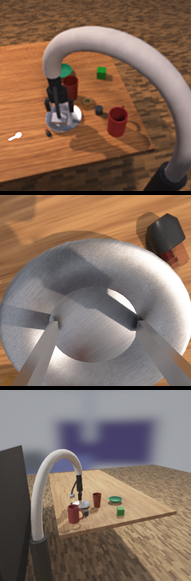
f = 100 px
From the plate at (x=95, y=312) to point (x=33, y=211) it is 9.0cm.
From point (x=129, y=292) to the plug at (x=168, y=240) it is 4.1cm.
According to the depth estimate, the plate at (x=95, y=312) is 8.8cm from the camera.
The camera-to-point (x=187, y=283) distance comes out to 9.2cm.
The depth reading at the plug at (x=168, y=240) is 6.7cm.
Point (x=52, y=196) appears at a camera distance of 6.4cm.
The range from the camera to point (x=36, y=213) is 6.6cm.
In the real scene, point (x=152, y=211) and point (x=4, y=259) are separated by 11.7cm, point to point.
